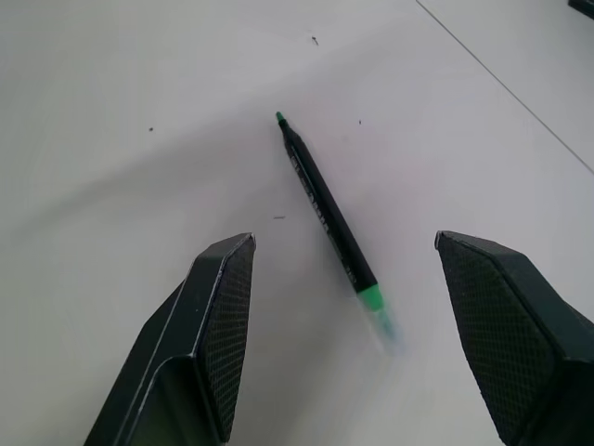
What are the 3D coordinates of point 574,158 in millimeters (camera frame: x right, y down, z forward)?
(195, -44, 252)

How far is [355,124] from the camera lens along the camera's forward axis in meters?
0.205

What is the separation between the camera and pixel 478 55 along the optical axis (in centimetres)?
26.1

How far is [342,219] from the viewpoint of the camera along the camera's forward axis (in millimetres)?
172

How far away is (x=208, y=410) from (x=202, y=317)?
0.054ft

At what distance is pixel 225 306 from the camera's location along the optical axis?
0.072 meters

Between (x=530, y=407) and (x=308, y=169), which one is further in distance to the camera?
(x=308, y=169)

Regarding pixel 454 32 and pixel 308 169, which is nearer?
pixel 308 169

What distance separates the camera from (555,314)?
6.2cm

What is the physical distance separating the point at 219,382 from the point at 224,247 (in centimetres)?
3.0

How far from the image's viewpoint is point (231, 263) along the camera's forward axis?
0.077 meters

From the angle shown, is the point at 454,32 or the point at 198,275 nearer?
the point at 198,275

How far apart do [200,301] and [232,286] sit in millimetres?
12

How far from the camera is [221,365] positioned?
6.8 centimetres

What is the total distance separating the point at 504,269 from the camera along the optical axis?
0.232 feet

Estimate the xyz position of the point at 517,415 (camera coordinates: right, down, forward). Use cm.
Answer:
(4.1, 3.5, 6.6)

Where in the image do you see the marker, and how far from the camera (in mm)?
[326,212], 174 mm
